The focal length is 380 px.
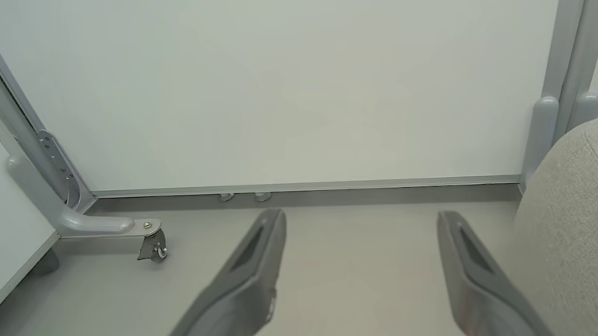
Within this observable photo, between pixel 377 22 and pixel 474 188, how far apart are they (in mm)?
421

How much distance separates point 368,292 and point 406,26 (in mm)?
430

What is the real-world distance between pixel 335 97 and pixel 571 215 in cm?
42.9

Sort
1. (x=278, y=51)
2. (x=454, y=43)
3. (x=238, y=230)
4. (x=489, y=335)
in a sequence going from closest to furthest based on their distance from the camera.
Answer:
(x=489, y=335) → (x=454, y=43) → (x=278, y=51) → (x=238, y=230)

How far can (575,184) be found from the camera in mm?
316

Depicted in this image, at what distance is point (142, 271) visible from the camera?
77.9 cm

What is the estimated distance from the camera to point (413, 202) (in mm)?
783

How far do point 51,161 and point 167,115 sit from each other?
298 mm

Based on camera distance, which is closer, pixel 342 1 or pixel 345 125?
pixel 342 1

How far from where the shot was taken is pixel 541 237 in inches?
13.70

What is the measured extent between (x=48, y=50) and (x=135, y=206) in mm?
390

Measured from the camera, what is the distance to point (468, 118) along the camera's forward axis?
0.633 metres

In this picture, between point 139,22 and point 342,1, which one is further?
point 139,22

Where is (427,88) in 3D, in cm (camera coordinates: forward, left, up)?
(61.9, -21.5, 13.3)

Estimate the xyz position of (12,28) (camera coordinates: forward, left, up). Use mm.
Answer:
(710, 487, 238)

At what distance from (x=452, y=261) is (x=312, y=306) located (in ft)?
1.875

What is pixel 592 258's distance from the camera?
0.268m

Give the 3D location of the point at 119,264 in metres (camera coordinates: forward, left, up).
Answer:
(0.810, 0.362, -0.199)

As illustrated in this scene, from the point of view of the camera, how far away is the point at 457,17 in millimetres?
552

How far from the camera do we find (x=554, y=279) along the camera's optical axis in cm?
31.7

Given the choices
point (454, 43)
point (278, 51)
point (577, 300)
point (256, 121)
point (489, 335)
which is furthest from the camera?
point (256, 121)

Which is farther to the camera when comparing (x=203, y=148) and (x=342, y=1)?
(x=203, y=148)

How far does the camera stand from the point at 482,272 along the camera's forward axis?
0.267 feet
